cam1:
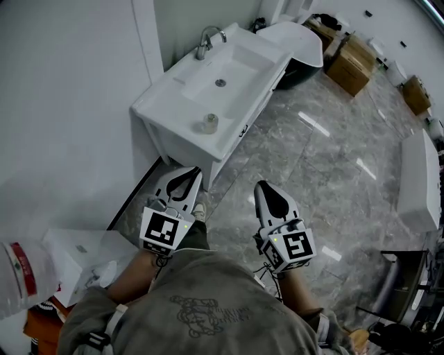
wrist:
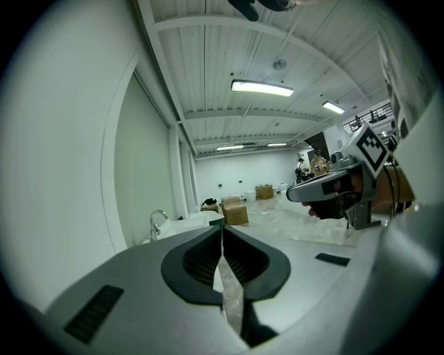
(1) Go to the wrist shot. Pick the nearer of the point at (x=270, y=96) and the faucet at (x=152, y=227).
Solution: faucet at (x=152, y=227)
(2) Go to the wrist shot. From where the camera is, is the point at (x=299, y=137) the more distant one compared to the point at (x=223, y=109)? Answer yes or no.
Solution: Yes.
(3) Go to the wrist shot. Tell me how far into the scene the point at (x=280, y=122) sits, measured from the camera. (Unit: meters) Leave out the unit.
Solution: 3.30
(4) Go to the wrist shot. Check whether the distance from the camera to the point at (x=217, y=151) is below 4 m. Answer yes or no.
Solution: No.
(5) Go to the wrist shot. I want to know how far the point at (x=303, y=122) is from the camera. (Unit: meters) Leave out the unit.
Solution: 3.35
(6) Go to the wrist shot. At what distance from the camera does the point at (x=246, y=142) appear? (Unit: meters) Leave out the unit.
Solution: 4.76
